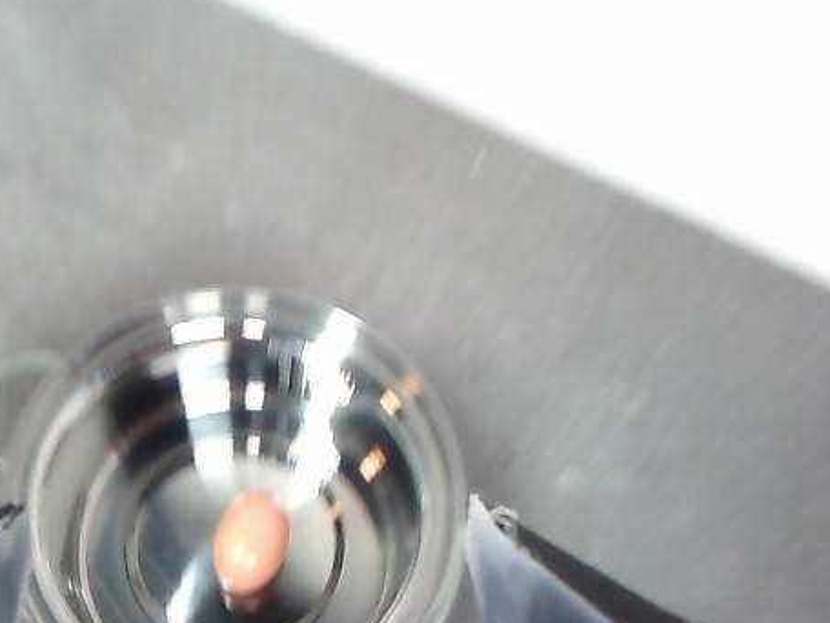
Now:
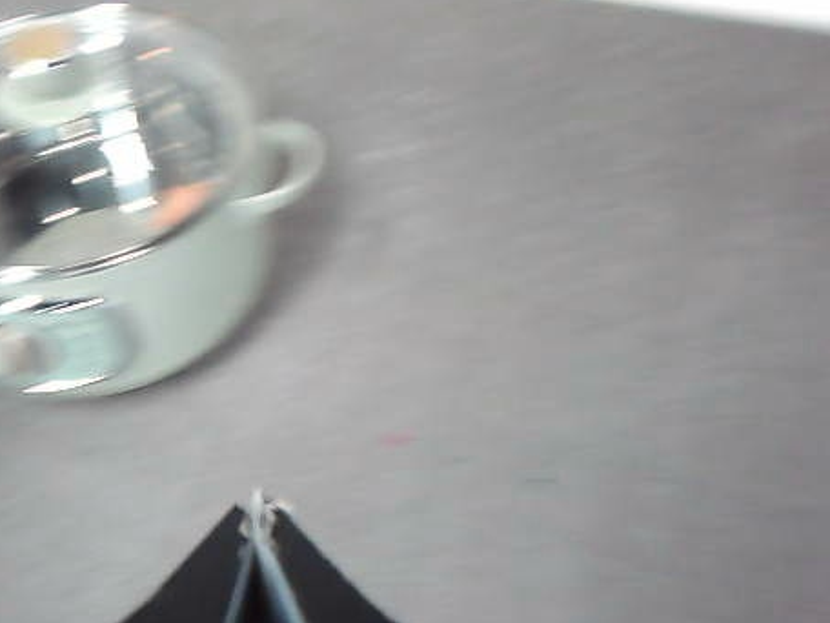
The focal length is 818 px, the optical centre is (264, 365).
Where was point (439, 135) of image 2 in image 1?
[674, 473]
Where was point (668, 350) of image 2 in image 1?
out of view
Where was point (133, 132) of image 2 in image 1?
[323, 431]
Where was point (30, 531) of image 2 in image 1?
out of view
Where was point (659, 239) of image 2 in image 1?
out of view
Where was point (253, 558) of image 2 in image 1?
on the gripper
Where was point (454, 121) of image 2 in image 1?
[697, 456]
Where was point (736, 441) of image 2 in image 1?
out of view
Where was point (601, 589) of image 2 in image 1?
out of view
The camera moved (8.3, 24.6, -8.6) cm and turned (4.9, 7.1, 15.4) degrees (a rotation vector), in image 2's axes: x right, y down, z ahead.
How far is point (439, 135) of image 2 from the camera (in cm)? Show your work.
Match in image 1: (674, 473)
Lens distortion: small
Corrected for the turn = (674, 473) rotated by (-4.9, -7.1, -15.4) degrees = (580, 441)
Parallax in y = 441 - 135 = 306 px
Pixels from centre = 441 - 365 = 76 px
Depth = (focal length * move down - pixels from centre * move ahead) / parallax = (818 * 24.6 - 76 * (-8.6)) / 306 = (20122.8 - (-653.6)) / 306 = 20776.4 / 306 = 67.9 cm
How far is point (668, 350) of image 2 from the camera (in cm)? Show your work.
Match in image 1: out of view, so can't triangulate
Estimated depth ~ 55.1 cm
